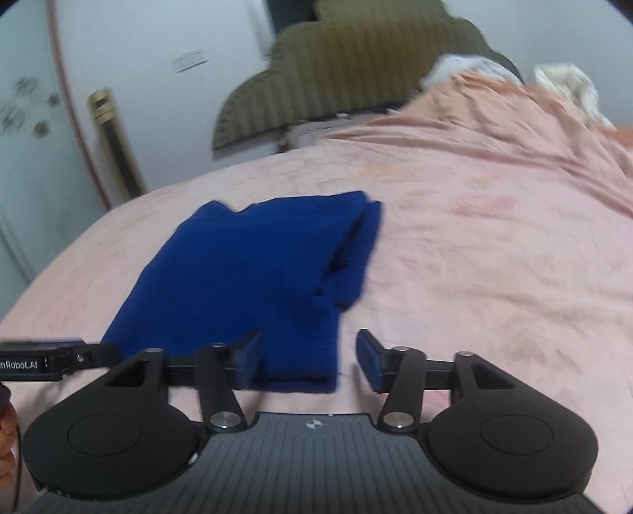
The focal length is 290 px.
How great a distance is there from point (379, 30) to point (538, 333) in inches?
65.44

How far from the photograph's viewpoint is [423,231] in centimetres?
27.7

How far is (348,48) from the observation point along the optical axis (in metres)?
1.22

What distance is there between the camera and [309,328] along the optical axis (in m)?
0.18

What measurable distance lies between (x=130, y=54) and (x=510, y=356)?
184.5cm

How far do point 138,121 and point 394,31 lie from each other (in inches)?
57.83

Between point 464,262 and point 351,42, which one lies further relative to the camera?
point 351,42

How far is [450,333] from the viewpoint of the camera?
0.17 metres

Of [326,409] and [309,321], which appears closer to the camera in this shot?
[326,409]

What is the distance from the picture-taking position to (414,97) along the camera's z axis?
1.03m

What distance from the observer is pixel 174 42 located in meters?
1.08

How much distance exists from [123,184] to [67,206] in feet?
1.10

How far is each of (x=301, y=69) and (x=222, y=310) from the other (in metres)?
1.46

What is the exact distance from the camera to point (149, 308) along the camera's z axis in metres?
0.22

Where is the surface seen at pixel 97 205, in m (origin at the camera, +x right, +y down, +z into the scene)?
(-1.228, -0.336, 1.337)

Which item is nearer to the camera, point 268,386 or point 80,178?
point 268,386

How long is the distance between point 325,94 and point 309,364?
1.51 metres

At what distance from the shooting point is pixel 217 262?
0.25 meters

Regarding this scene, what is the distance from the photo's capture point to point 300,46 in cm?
118.7

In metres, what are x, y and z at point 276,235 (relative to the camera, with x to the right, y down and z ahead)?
(-0.032, -0.026, 0.267)

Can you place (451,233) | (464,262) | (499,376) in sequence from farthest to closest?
(451,233) → (464,262) → (499,376)

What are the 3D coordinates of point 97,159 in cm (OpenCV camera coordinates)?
(-123.6, -60.3, 128.4)

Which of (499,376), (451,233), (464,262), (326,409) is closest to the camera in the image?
(499,376)
